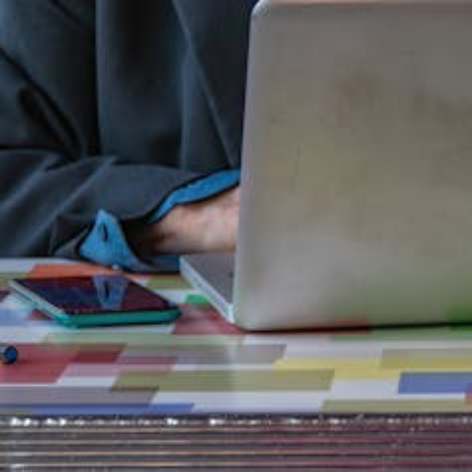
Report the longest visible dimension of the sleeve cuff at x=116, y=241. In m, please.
0.13

